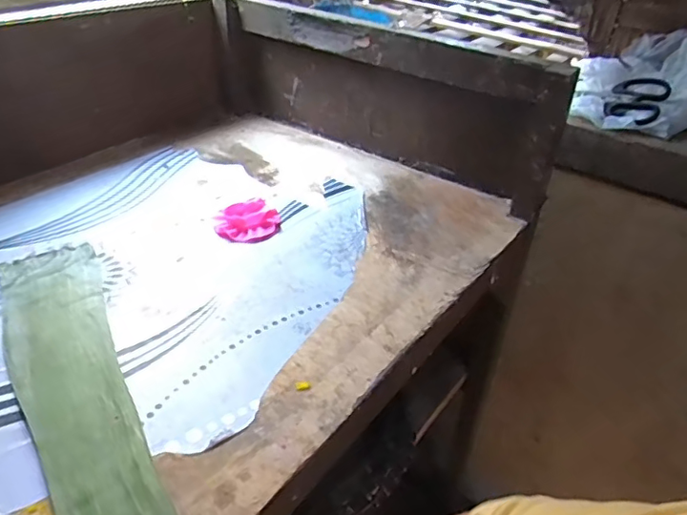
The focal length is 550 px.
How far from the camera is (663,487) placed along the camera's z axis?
0.823 metres

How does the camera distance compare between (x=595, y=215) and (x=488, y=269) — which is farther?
(x=595, y=215)

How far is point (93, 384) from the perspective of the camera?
0.435 meters

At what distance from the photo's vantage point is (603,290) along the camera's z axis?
2.513 feet

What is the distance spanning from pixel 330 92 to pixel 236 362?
490mm

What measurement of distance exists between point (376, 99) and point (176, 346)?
45.6 cm

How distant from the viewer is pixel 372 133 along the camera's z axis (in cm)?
81.2

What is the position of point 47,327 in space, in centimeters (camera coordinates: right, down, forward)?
(-25.4, 6.0, 48.3)

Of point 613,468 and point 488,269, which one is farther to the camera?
point 613,468

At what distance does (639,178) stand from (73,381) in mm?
669

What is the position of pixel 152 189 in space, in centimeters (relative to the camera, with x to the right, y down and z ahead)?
(-24.0, -8.6, 70.0)

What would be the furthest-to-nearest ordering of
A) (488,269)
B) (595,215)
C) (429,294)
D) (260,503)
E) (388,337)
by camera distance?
(595,215), (488,269), (429,294), (388,337), (260,503)

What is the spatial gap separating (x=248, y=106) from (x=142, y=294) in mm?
472

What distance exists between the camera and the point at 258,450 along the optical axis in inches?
15.59

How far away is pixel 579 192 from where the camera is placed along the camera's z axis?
2.348ft

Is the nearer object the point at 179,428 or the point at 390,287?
the point at 179,428

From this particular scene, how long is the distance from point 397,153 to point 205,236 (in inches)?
12.88

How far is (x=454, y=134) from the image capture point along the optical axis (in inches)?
27.97

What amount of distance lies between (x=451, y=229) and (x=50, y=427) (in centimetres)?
44.4

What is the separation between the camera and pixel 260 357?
472mm

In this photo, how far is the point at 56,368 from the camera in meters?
0.446

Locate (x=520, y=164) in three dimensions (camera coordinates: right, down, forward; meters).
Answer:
(0.211, -0.111, 0.645)

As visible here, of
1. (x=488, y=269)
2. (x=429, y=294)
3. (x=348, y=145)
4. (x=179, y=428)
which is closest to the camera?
(x=179, y=428)
